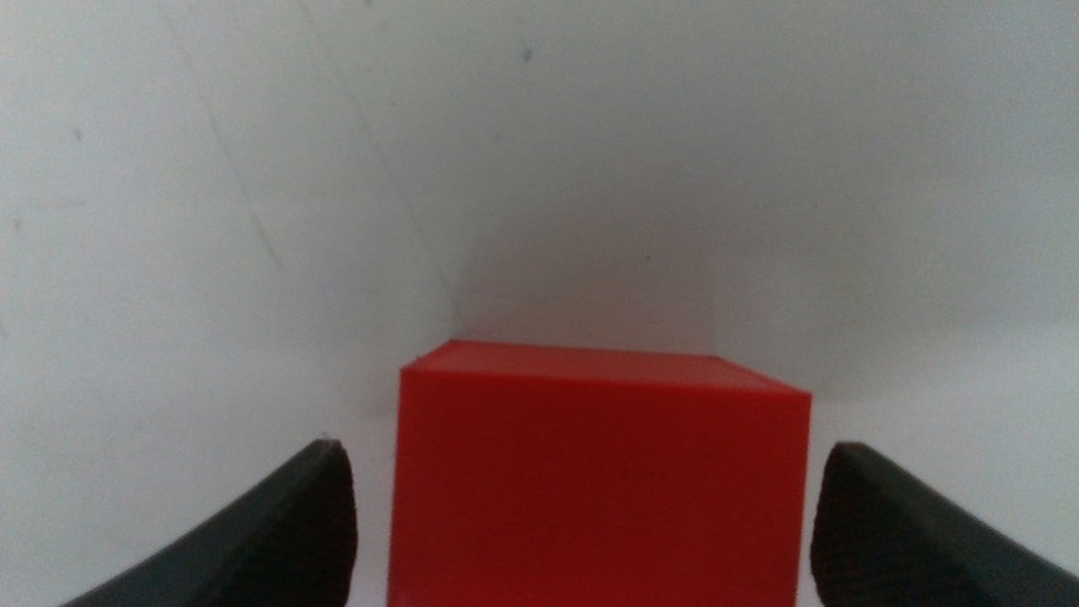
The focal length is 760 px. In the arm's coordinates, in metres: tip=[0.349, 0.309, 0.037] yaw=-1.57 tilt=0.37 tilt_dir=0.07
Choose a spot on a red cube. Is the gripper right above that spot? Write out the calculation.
Red cube: pixel (601, 481)
Where the gripper would land: (582, 505)
Gap right in the image ≈ 0.002 m
Gap up in the image ≈ 0.008 m
Image right, in the arm's axes = (cos(yaw), sin(yaw)) = (cos(-1.57), sin(-1.57)) = (0.001, -1.000)
Image up, in the arm's axes = (-sin(yaw), cos(yaw)) = (1.000, 0.001)
Move = gap right × image right + gap up × image up = 0.002 × (0.001, -1.000) + 0.008 × (1.000, 0.001) = (0.008, -0.002) m
Target = tip + move = (0.349, 0.309) + (0.008, -0.002) = (0.357, 0.307) m
Distance to move = √(0.008² + (-0.002)²) = 0.008 m
Lined up (within 0.02 m)? 0.008 < 0.02, so yes
